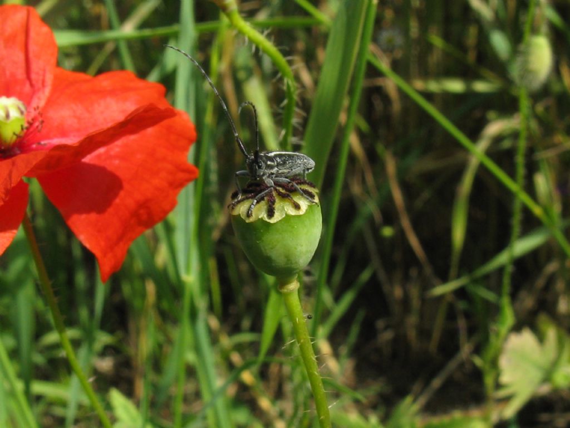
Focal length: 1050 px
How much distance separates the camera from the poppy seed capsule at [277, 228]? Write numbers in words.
fourteen centimetres

